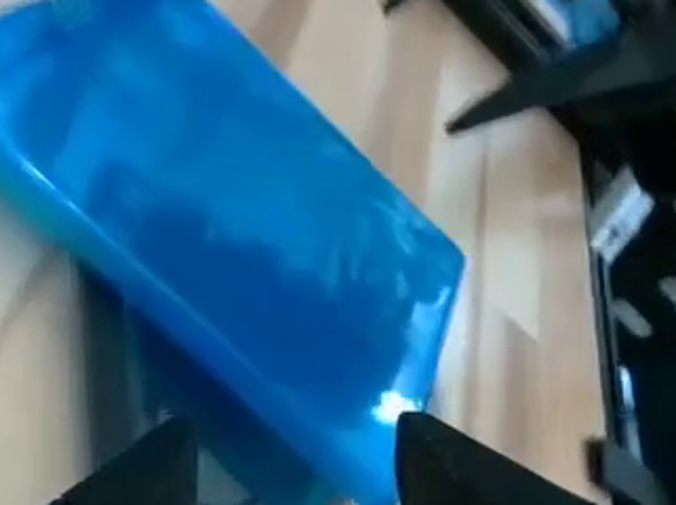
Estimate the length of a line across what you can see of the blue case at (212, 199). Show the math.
Actual span ≈ 16.6 cm
Endpoints: (11, 10), (425, 400)
Span in the image = √((425 − 11)² + (400 − 10)²) = 569 px
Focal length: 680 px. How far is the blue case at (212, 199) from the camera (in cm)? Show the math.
Distance = focal length × actual span / span in the image = 680 × 16.6 / 569 = 19.8 cm
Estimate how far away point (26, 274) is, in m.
0.183
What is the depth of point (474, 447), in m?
0.090
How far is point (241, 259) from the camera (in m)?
0.195
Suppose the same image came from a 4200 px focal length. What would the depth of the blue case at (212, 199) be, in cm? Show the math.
Distance = focal length × actual span / span in the image = 4200 × 16.6 / 569 = 122.5 cm
